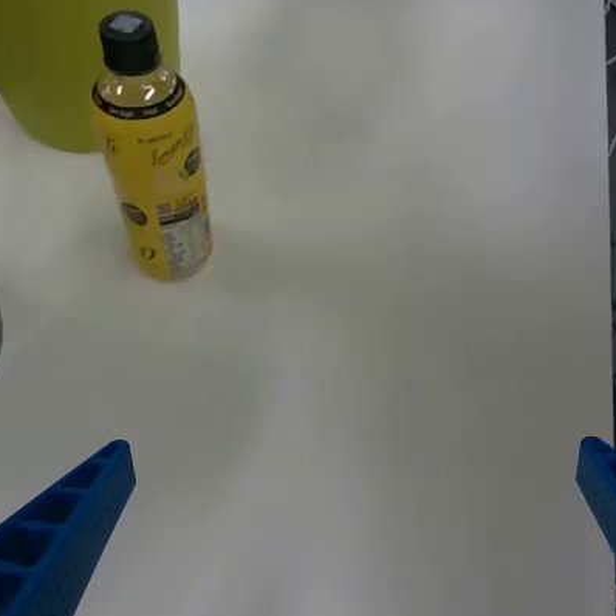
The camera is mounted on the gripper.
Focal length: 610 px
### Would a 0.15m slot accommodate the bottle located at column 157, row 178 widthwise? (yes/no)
Yes

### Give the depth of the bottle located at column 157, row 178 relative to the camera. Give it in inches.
15.3

